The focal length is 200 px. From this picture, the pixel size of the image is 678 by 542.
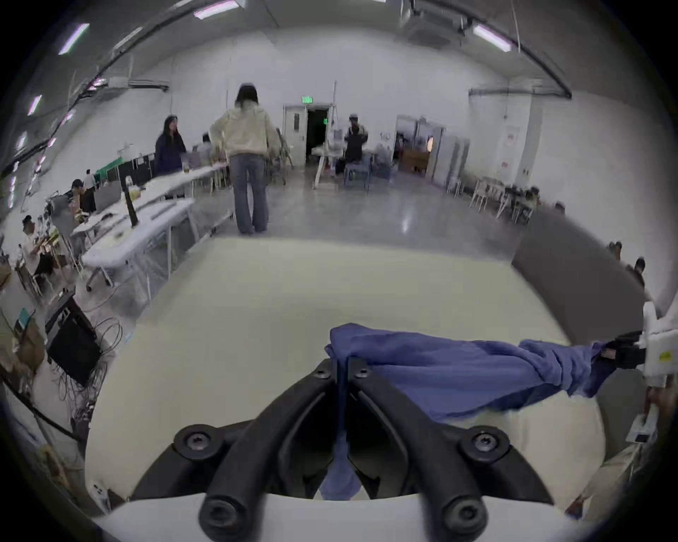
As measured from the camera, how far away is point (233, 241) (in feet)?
3.314

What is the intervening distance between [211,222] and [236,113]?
1.500 m

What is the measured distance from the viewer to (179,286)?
0.691m

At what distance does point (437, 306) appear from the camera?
2.396ft

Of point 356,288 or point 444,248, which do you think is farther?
point 444,248

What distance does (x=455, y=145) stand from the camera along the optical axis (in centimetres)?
450.5

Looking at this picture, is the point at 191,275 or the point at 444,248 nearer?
the point at 191,275

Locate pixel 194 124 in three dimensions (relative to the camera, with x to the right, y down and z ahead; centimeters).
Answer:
(-494.8, -502.1, 443.0)

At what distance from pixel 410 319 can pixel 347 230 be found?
1784 millimetres

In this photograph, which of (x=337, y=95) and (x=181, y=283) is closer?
(x=181, y=283)

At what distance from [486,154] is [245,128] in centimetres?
792.0

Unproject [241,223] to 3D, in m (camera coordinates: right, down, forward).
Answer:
(-1.006, -0.496, 1.881)

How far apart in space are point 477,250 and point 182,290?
308.5 centimetres

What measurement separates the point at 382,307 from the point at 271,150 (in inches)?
69.45

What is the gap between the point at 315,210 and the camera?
2789 mm

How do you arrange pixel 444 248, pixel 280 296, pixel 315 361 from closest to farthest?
pixel 315 361
pixel 280 296
pixel 444 248

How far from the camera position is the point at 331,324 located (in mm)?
634

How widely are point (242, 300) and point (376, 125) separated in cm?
652.1

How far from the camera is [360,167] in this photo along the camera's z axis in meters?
3.767

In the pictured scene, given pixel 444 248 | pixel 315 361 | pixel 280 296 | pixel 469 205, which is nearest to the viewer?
pixel 315 361

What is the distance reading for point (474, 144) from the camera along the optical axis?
510.1 centimetres

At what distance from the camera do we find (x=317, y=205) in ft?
9.609

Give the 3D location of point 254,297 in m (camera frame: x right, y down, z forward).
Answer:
(-0.314, 0.097, 0.694)
